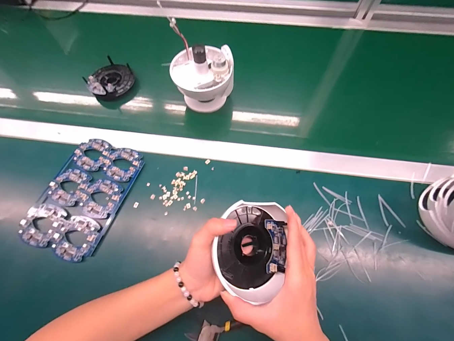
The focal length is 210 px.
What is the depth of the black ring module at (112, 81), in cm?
47.0
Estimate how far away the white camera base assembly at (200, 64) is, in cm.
41.5
